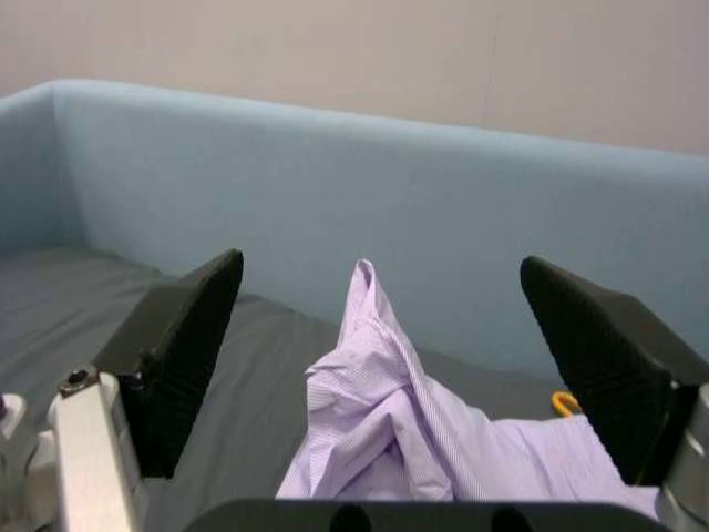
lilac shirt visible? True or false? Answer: True.
